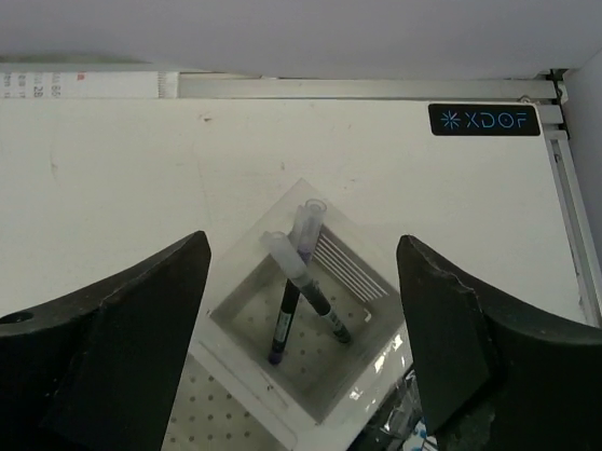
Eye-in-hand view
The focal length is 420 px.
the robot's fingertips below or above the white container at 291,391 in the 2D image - above
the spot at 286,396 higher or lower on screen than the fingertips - lower
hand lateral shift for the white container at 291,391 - 7mm to the left
